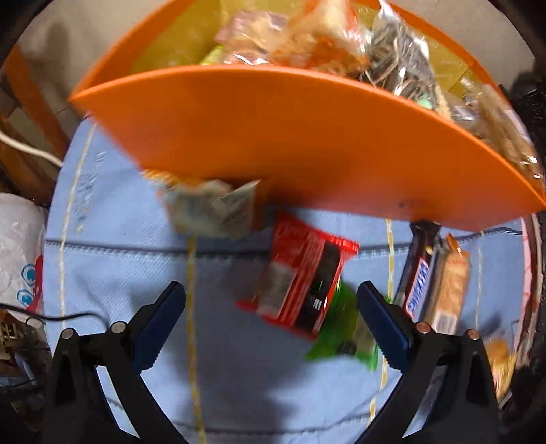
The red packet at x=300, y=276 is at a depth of 0.123 metres.
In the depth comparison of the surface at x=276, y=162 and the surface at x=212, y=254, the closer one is the surface at x=276, y=162.
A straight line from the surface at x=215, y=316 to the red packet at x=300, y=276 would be 0.066 metres long.
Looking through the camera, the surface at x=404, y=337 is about 0.060 metres away.
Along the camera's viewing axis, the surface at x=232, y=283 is 0.139 metres out.
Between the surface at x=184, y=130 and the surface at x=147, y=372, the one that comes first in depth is the surface at x=184, y=130.
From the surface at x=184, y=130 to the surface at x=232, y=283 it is 0.104 metres.
